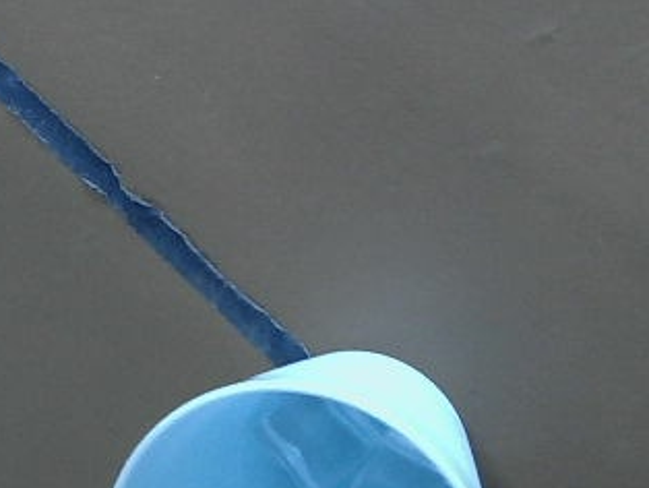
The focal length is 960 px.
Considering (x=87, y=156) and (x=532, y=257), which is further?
(x=87, y=156)

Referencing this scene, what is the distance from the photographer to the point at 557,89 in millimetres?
242

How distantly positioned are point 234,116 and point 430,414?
0.314ft

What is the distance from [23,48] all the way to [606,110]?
160mm

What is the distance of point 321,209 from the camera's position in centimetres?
25.6

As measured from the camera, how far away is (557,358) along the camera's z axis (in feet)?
0.813

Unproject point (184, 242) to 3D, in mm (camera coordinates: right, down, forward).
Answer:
(-39, 0, 264)

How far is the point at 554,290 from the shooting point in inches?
9.70

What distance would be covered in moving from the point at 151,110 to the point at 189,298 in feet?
0.176

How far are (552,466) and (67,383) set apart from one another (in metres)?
0.135

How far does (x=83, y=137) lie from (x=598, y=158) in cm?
13.9

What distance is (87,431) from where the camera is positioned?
0.903 feet

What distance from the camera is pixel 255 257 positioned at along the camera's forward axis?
0.261 m

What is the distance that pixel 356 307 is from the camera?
25.7 centimetres

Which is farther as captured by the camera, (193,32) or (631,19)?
(193,32)

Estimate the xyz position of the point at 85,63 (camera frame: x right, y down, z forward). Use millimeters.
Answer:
(-68, -51, 266)

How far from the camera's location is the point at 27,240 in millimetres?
274

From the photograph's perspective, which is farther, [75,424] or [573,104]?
[75,424]

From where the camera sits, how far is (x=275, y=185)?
258 millimetres

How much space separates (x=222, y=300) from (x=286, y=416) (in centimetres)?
3.7

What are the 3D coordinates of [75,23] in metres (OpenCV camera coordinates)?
(-0.071, -0.063, 0.265)
